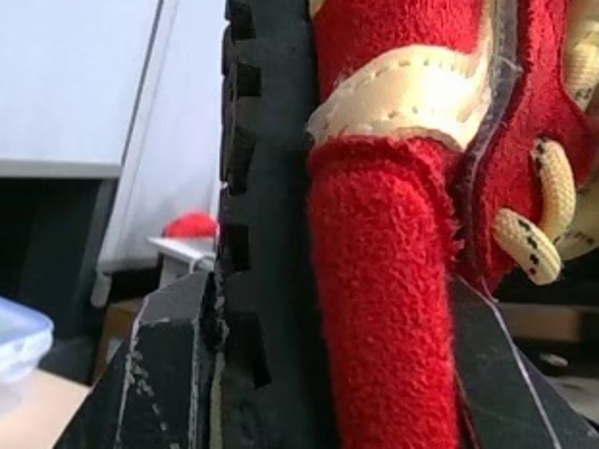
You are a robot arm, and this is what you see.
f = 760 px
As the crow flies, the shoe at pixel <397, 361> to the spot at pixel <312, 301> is 0.4 in.
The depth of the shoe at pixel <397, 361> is 2.4 in.
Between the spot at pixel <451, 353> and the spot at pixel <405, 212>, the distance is 0.5 in.
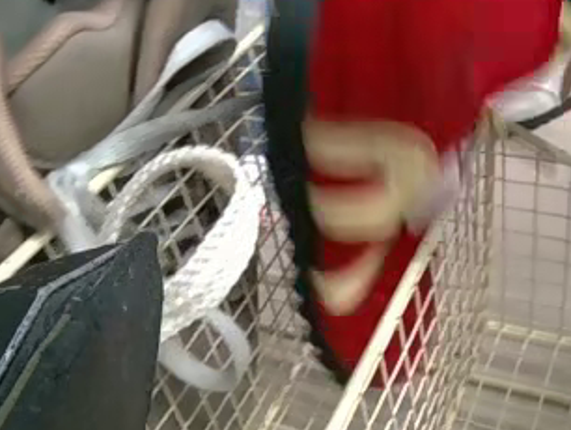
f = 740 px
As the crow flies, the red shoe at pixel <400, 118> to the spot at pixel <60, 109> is 3.0 in.
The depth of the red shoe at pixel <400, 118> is 6.4 in.
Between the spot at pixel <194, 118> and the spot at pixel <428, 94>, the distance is 2.7 in.
